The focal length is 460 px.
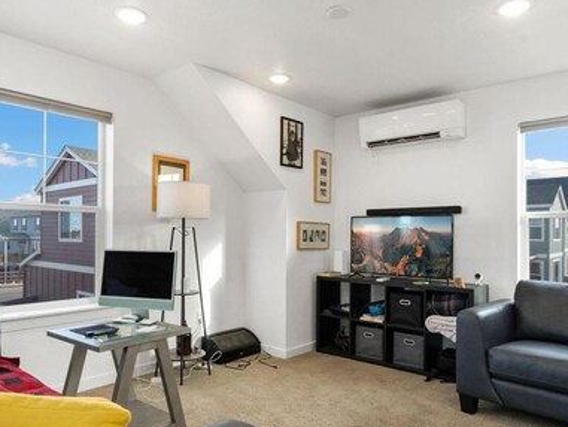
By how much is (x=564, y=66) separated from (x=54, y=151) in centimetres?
382

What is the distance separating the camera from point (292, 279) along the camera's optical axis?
439cm

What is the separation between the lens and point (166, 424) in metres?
2.58

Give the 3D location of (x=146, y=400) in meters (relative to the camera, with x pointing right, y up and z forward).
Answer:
(-0.98, -1.33, 3.09)

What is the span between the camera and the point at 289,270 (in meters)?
4.35

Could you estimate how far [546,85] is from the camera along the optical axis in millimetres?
3793

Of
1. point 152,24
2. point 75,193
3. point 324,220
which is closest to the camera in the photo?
point 152,24

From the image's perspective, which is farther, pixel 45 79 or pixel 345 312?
pixel 345 312

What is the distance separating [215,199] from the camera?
4.35 metres

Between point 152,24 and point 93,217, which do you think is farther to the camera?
point 93,217

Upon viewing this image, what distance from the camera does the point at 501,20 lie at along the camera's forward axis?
2.89m

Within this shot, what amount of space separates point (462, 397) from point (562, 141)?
2.18 meters

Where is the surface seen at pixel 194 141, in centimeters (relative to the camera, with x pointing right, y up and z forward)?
(-82, 64, 419)

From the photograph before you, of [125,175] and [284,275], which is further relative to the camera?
[284,275]

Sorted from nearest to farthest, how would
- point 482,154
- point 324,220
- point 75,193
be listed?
point 75,193
point 482,154
point 324,220

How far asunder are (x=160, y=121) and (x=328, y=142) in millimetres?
1834

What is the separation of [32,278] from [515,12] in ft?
11.6

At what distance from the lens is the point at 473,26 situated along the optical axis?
2968 mm

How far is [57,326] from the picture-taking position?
3.14m

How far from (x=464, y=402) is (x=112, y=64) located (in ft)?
11.5

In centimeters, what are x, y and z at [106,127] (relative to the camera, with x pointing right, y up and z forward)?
(-141, 67, 362)

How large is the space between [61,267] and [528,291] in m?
3.42

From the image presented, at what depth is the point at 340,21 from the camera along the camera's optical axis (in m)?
2.89
